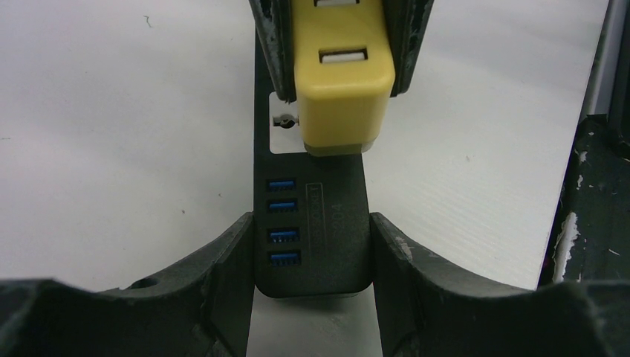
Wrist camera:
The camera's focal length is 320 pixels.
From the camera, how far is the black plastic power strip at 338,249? Looks like 12.7 centimetres.
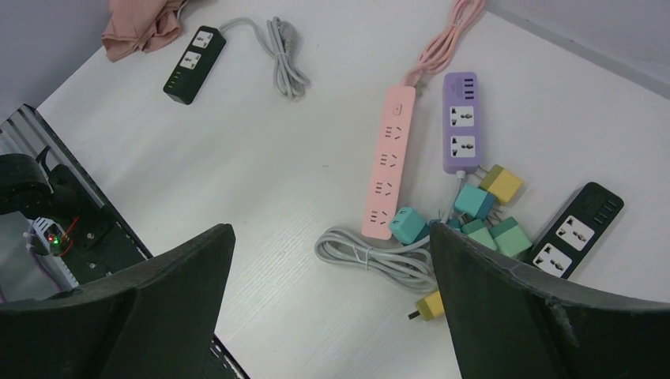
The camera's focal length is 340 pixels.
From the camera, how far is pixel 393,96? Looks like 51.1 centimetres.
